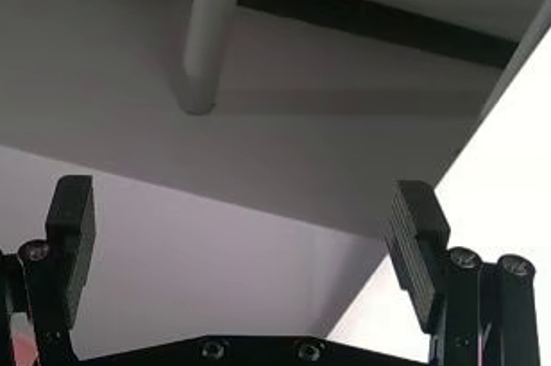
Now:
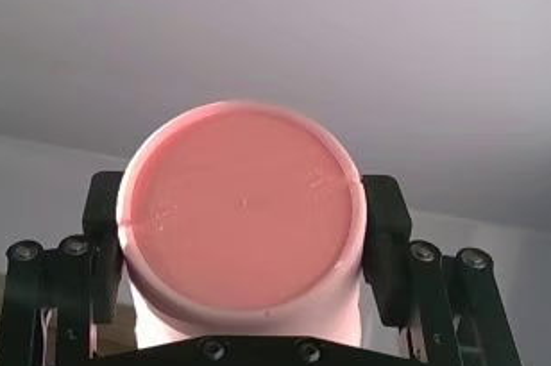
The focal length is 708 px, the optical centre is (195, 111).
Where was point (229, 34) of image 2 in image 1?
[3, 219]
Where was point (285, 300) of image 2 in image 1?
out of view
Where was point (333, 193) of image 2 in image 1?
out of view
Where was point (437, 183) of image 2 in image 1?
out of view
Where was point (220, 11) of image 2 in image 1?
out of view
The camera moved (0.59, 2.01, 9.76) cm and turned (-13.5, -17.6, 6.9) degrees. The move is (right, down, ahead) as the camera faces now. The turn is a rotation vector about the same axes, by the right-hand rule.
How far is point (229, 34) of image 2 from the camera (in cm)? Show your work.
In image 1: (3, 219)
Lens distortion: small
Corrected for the turn = (3, 219) rotated by (13.5, 17.6, -6.9) degrees = (230, 58)
Parallax in y = 58 - 34 = 24 px
Pixels from centre = 58 - 111 = -53 px
Depth = (focal length * move down - pixels from centre * move ahead) / parallax = (708 * 2.01 - (-53) * 9.76) / 24 = (1423.08 - (-517.28)) / 24 = 1940.36 / 24 = 80.8 cm
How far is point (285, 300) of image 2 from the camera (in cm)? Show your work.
In image 1: out of view, so can't triangulate
Depth by eye ~ 13.8 cm
